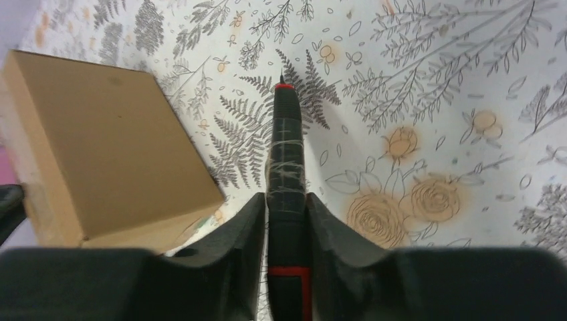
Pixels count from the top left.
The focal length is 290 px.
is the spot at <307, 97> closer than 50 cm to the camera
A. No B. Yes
B.
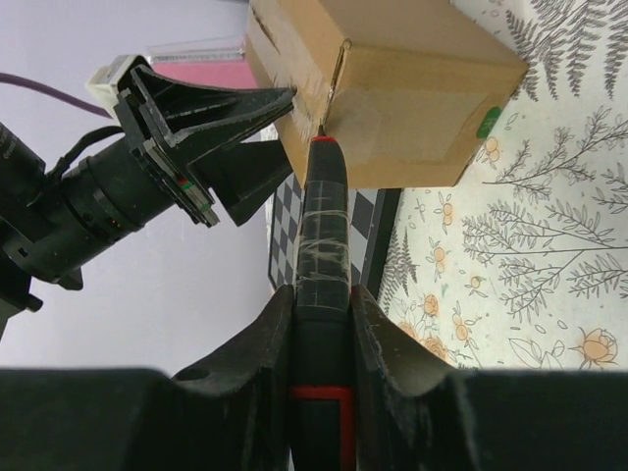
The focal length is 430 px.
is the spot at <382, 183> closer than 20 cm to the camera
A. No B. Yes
A.
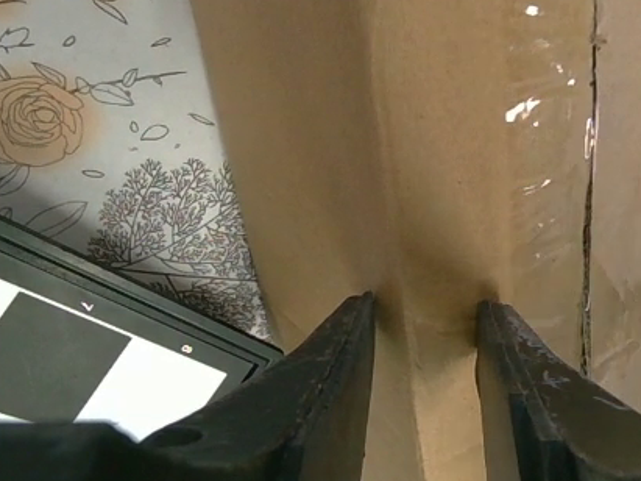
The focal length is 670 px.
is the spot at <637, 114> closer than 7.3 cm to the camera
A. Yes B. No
B.
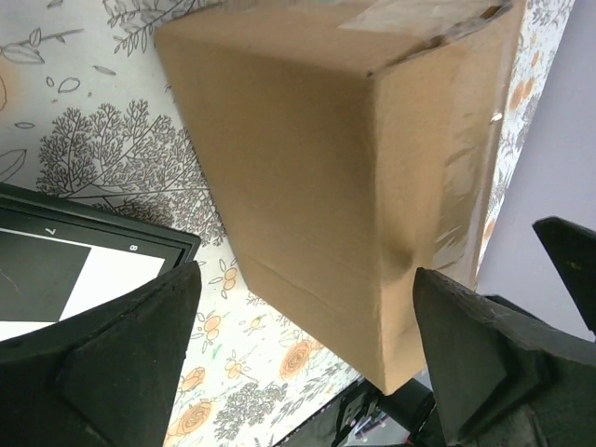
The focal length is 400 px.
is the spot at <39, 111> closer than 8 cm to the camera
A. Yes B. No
B.
